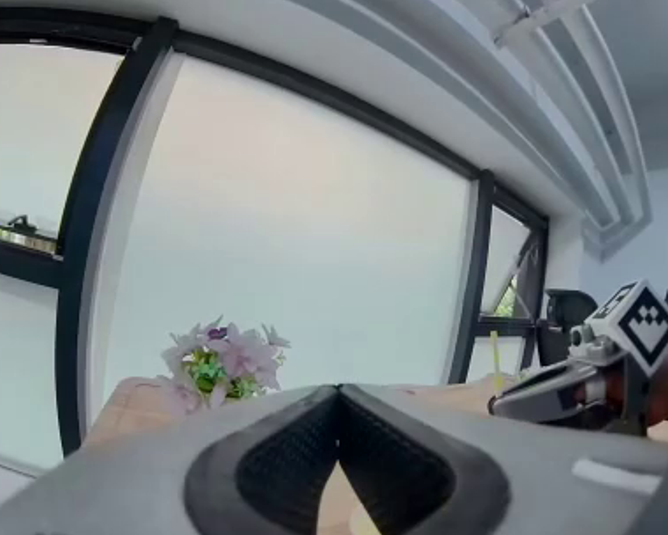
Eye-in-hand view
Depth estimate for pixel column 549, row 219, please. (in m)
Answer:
1.745 meters
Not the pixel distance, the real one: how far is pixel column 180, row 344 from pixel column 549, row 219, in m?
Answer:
2.436 meters
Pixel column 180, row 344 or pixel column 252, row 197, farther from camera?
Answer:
Pixel column 252, row 197
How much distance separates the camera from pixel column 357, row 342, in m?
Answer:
1.107 meters
